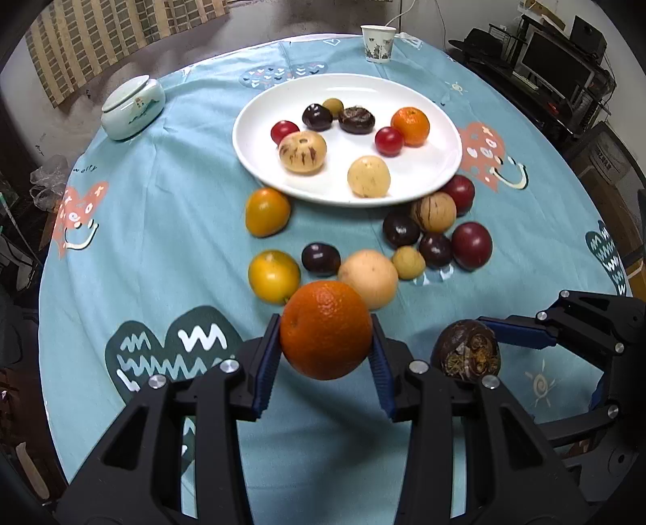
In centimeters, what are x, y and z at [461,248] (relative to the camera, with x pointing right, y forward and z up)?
(11.3, 18.1, 0.6)

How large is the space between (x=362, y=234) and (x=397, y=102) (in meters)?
0.217

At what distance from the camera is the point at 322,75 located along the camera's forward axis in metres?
0.291

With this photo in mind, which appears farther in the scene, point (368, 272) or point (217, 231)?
point (217, 231)

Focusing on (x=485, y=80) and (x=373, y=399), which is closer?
(x=373, y=399)

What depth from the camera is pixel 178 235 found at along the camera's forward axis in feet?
0.698

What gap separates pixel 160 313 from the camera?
17.9 centimetres

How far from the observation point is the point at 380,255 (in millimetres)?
179

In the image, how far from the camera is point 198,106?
325 mm

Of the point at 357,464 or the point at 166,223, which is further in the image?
the point at 166,223

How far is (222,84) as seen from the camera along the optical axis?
0.350 metres

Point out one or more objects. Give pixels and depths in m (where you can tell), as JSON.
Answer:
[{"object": "white plate", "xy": [428, 178]}, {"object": "dark red plum", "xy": [471, 245], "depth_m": 0.175}, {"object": "pale round fruit", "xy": [368, 278], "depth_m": 0.167}, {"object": "blue patterned cloth", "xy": [162, 226], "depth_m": 0.218}, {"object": "lidded ceramic jar", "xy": [132, 107]}, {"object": "paper cup", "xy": [378, 43]}]

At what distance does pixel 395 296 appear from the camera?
7.47 inches

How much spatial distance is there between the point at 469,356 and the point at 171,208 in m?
0.289

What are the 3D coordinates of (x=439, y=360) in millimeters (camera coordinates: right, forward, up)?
(63, 115, -56)

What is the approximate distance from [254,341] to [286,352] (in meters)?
0.015

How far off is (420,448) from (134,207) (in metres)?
0.331

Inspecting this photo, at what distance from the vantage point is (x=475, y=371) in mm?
104
